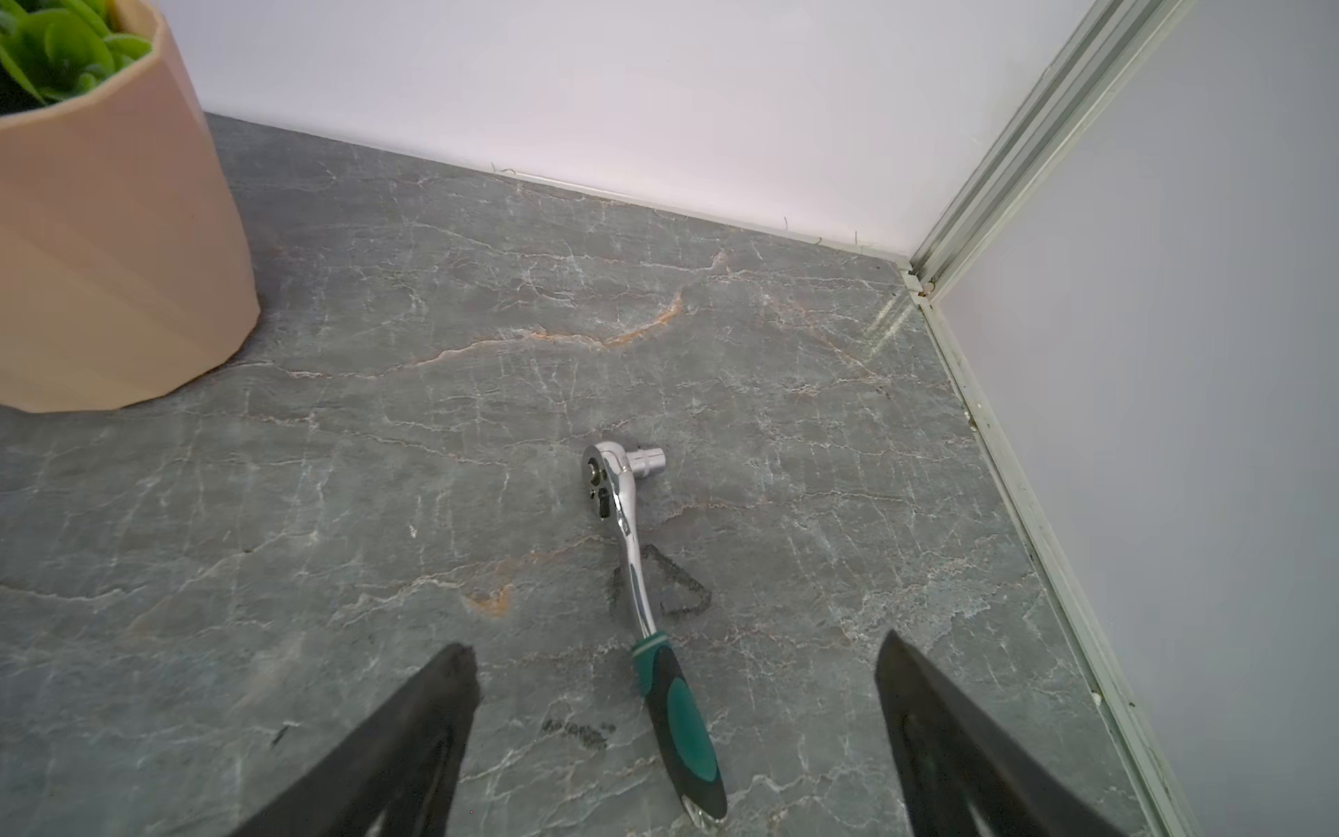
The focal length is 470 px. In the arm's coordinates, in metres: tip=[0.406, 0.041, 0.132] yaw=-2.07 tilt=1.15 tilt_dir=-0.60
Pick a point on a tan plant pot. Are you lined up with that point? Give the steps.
Tan plant pot: at (127, 286)
Where the gripper would land if lowered vertically: (608, 734)
Offset right in the picture ≈ -0.190 m
Offset up in the picture ≈ 0.119 m
Picture right, in the arm's axes = (cos(yaw), sin(yaw)) = (cos(-2.07), sin(-2.07)) = (-0.479, -0.878)
Picture up, in the arm's axes = (-sin(yaw), cos(yaw)) = (0.878, -0.479)
Move = offset right × picture right + offset up × picture up = -0.190 × (-0.479, -0.878) + 0.119 × (0.878, -0.479) = (0.195, 0.110) m
Target = tip + move = (0.406, 0.041) + (0.195, 0.110) = (0.601, 0.151) m
Distance to move = √(0.195² + 0.110²) = 0.224 m
Lined up (within 0.02 m)? 0.224 ≥ 0.02, so no
